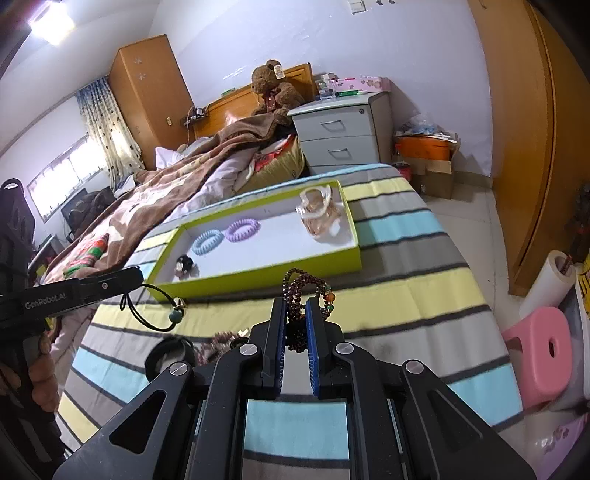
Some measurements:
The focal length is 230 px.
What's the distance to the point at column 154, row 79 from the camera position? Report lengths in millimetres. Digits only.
1468
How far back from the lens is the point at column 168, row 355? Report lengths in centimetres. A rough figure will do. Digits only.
20
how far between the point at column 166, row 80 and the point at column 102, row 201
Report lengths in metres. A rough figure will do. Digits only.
1.45
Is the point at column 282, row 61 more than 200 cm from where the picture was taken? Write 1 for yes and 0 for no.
0
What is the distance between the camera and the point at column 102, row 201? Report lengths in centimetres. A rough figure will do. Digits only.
179
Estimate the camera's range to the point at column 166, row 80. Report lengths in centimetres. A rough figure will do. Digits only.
156
